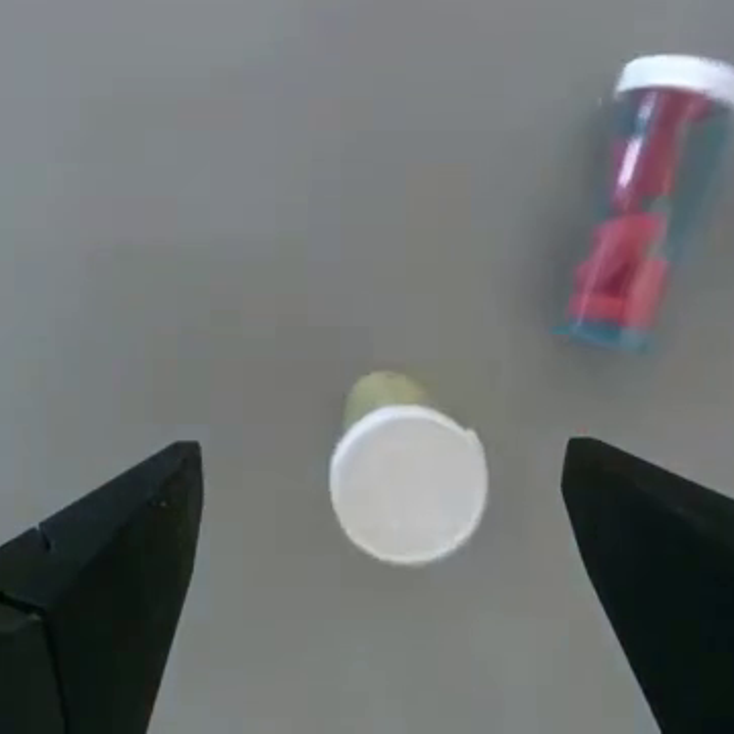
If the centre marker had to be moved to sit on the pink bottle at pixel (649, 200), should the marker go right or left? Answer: Right
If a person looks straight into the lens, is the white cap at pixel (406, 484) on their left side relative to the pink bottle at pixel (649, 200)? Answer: No
